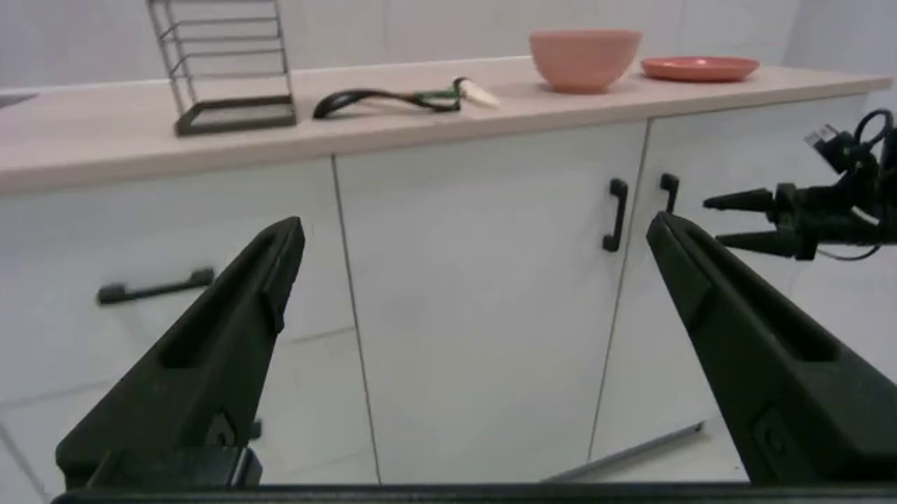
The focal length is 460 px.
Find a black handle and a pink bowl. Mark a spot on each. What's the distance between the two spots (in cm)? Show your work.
Black handle: pixel (114, 294), depth ≈ 43.9 cm
Pink bowl: pixel (583, 58), depth ≈ 57.4 cm
Offset in the image plane ≈ 57.5 cm
Depth offset = 57.4 − 43.9 = 13.5 cm
Total distance = √(offset in the image plane² + depth offset²) = √(57.5² + 13.5²) = 59.1 cm
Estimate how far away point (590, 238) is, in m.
0.632
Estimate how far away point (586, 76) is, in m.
0.592
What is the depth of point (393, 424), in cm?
65.6
